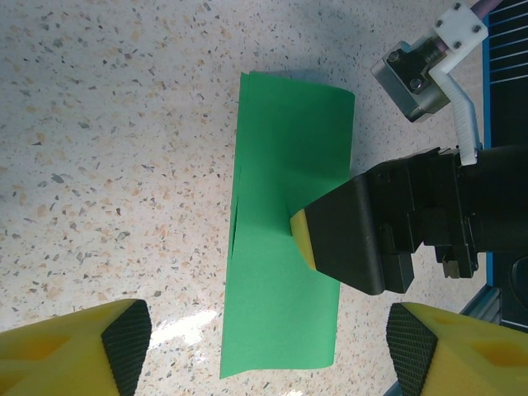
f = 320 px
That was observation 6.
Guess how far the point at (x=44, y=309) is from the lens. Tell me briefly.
13.6cm from the camera.
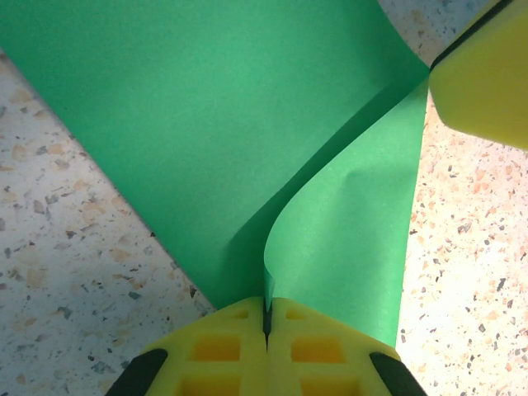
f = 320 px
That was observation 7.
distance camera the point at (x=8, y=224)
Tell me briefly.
The depth is 7.8cm.
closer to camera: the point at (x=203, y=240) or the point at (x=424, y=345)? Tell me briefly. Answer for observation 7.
Looks like the point at (x=203, y=240).
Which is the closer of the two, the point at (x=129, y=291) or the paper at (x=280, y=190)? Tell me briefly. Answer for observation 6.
The point at (x=129, y=291) is nearer the lens.
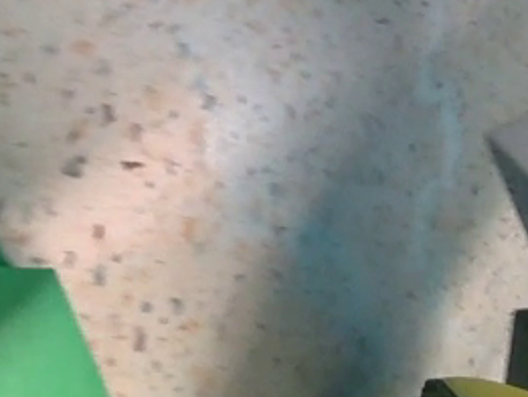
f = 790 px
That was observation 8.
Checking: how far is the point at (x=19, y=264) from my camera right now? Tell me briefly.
It's 11.1cm away.
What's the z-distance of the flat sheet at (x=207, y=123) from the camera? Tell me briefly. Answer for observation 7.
The depth is 8.8cm.
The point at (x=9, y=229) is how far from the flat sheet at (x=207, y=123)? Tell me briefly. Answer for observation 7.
They're about 5.6cm apart.
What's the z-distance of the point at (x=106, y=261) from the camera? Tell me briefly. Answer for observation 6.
Close to 15.2cm.
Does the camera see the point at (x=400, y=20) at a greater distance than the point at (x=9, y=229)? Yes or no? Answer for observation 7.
Yes
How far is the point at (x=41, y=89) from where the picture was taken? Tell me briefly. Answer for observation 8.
Its depth is about 10.9cm.
